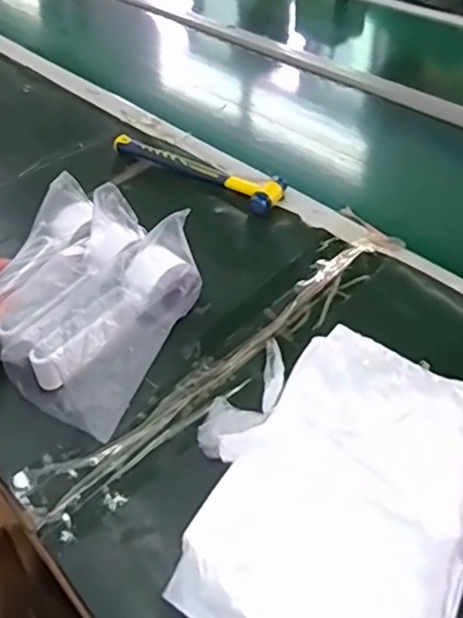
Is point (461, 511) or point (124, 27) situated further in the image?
point (124, 27)

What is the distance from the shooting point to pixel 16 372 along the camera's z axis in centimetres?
52.5

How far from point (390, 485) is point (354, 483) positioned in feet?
0.08

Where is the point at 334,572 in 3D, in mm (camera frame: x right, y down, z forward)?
(60, 152, 401)

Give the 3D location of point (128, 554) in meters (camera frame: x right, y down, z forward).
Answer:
(-0.071, 0.162, 0.449)

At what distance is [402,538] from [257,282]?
0.28 m

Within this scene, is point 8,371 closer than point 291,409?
No

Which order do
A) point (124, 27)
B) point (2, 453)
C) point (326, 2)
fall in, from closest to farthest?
point (2, 453), point (326, 2), point (124, 27)

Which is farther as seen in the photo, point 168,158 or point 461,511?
point 168,158

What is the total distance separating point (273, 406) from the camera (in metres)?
0.48

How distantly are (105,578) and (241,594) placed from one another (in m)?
0.10

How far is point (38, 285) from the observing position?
53.6 cm

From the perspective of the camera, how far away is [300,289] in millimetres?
610

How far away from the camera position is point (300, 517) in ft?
1.38

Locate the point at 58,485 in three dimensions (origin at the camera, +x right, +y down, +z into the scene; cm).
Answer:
(-13.0, 12.7, 48.2)

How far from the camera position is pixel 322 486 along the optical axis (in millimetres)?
433

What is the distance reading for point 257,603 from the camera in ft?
1.28

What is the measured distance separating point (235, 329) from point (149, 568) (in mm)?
214

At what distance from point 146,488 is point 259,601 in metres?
0.12

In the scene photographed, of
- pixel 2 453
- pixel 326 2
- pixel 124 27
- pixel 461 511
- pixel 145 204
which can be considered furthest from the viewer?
pixel 124 27

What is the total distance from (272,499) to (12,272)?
0.31 meters

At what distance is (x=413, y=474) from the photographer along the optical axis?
1.444 feet

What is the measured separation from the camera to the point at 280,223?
692 mm
